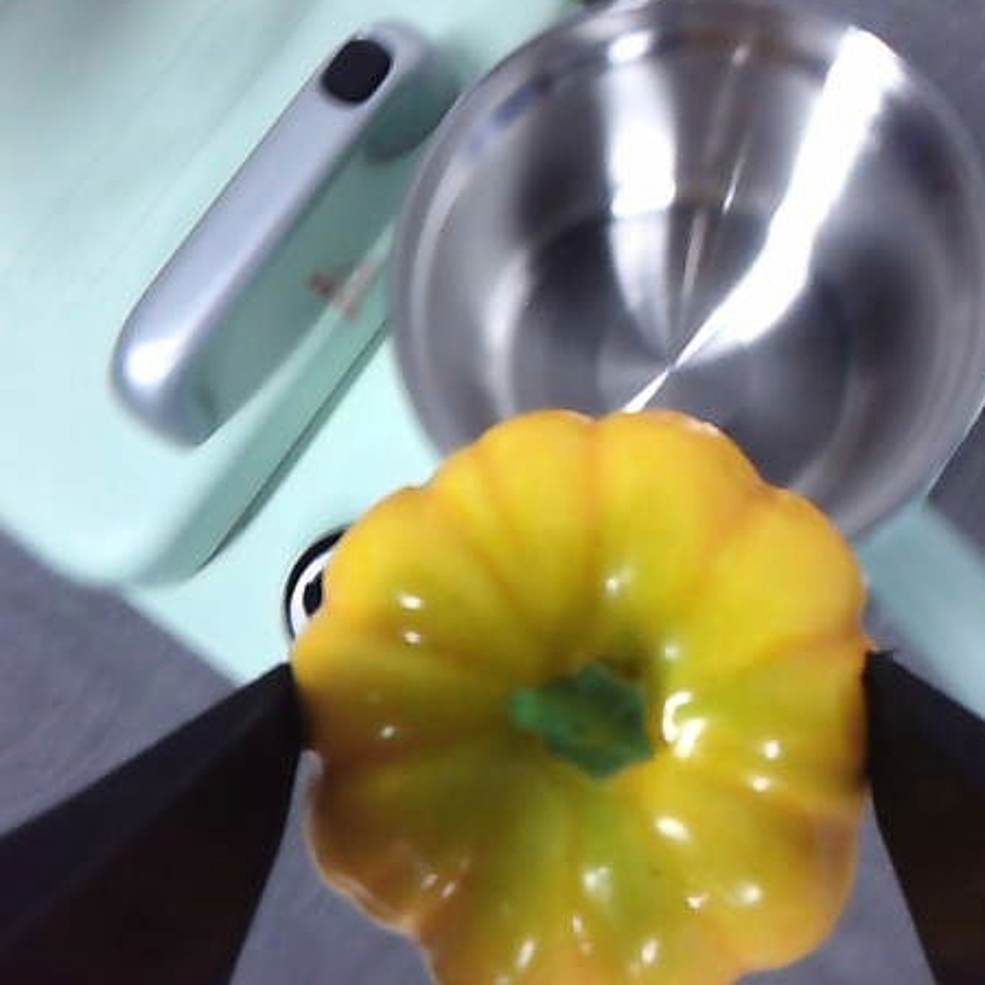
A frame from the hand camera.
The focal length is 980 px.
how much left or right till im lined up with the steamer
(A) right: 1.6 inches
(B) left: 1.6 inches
A

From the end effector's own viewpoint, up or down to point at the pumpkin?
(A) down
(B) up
B

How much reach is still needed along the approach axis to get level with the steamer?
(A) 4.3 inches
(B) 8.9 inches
B

